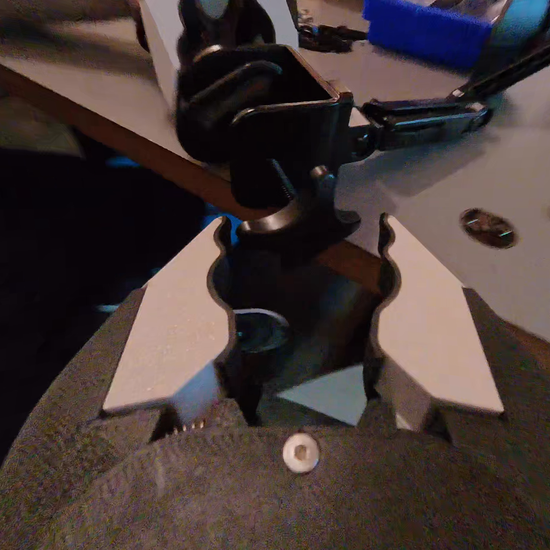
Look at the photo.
Which is at less depth: pixel (x=414, y=348) or pixel (x=257, y=163)? Reply in plain English.
Closer: pixel (x=414, y=348)
What's the 3D distance pixel (x=439, y=181) to pixel (x=257, y=163) (cm)? Reply in plain English.
It's about 13.5 cm.
How much distance lies between pixel (x=89, y=35) and pixel (x=295, y=222), point to point (cm)? Reply in plain English.
It's about 36.0 cm.
What's the depth of pixel (x=295, y=222) in this frame (cm)? Reply in plain English.
11.7 cm from the camera.
Which has more distance from the camera: pixel (x=89, y=35) or pixel (x=439, y=181)? Reply in plain English.
Pixel (x=89, y=35) is farther.
What's the camera depth reading for pixel (x=523, y=218) (cm)? Reply in plain English.
That's 17.6 cm.
